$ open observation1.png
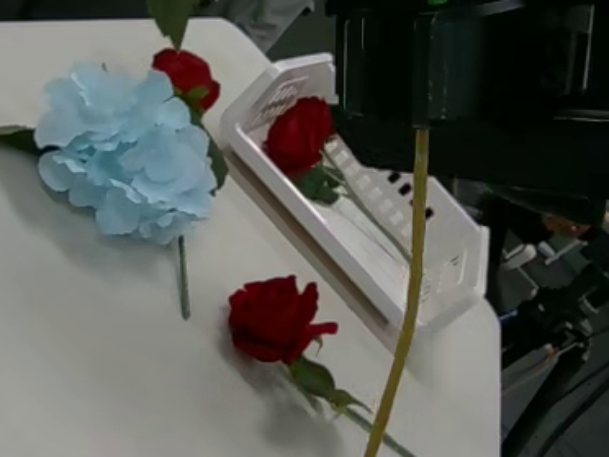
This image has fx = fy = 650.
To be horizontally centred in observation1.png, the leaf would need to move right.
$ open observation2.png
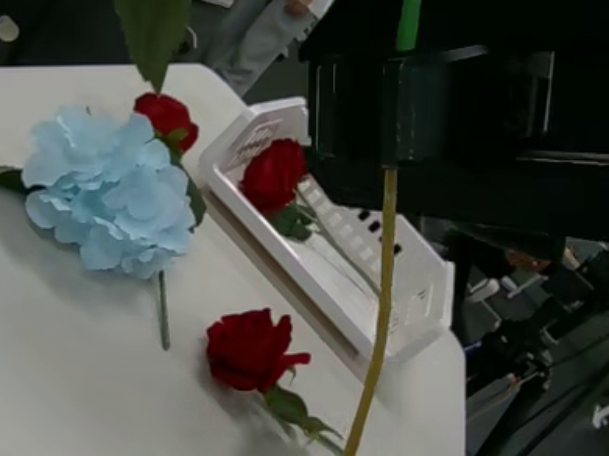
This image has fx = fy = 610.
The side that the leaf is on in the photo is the left.
